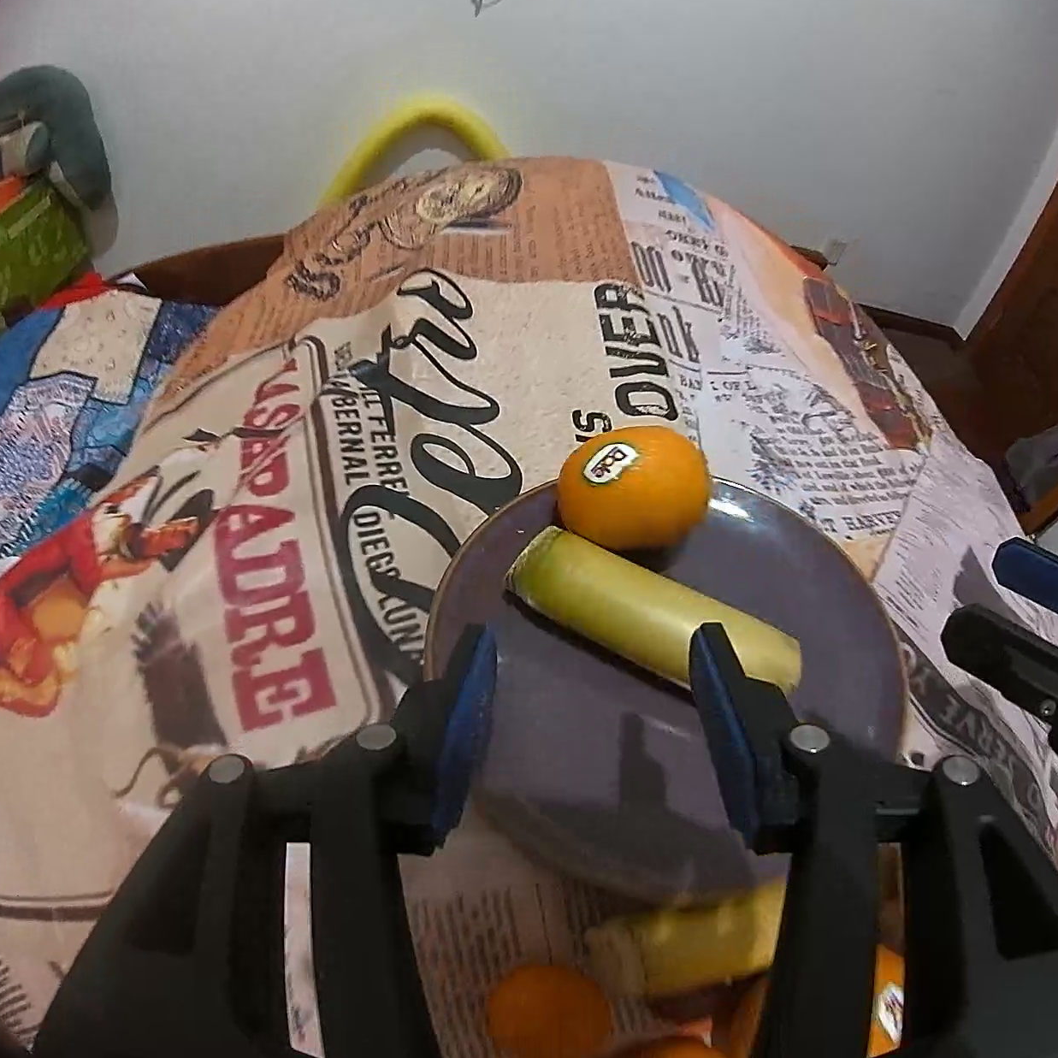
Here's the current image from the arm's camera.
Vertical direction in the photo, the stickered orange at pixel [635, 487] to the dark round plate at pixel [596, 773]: down.
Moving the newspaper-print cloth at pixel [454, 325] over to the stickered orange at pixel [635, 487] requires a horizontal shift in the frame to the right.
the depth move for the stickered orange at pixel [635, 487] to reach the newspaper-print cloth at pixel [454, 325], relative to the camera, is farther
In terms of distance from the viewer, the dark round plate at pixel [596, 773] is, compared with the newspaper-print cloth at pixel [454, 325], closer.
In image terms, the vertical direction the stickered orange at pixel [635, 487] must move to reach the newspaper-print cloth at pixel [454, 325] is up.
